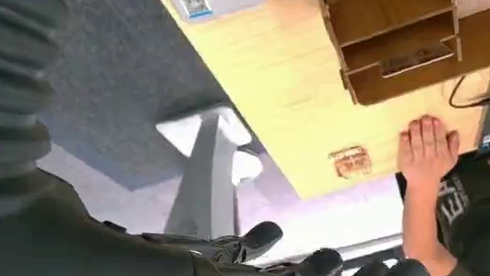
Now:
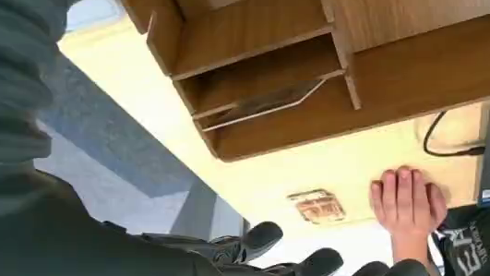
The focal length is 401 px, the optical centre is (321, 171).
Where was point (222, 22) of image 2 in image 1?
[362, 5]
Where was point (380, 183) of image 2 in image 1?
[408, 133]
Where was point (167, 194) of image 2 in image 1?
[146, 185]
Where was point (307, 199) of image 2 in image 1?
[345, 156]
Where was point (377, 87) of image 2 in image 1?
[468, 45]
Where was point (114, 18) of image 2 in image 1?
[253, 5]
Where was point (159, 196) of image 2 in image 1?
[138, 187]
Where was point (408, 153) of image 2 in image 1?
[432, 108]
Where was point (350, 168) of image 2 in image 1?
[385, 124]
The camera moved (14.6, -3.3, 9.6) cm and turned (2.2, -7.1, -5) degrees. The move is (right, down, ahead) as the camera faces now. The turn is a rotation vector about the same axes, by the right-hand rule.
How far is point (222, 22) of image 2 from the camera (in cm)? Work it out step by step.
Match in image 1: (362, 5)
Lens distortion: small
Corrected for the turn = (362, 5) rotated by (-2.2, 7.1, 5) degrees = (426, 26)
Shift in x = 426 − 222 = 204 px
Pixels from centre = 426 − 321 = 105 px
Depth = (focal length × move right − pixels from centre × move ahead) ÷ shift = (401 × 14.6 − 105 × 9.6) ÷ 204 = (5854.6 − 1008) ÷ 204 = 4846.6 ÷ 204 = 23.8 cm
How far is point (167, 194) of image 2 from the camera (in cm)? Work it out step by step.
Match in image 1: (146, 185)
Lens distortion: small
Corrected for the turn = (146, 185) rotated by (-2.2, 7.1, 5) degrees = (201, 187)
Shift in x = 201 − 167 = 34 px
Pixels from centre = 201 − 321 = -120 px
Depth = (focal length × move right − pixels from centre × move ahead) ÷ shift = (401 × 14.6 − (-120) × 9.6) ÷ 34 = (5854.6 − (-1152)) ÷ 34 = 7006.6 ÷ 34 = 206.1 cm
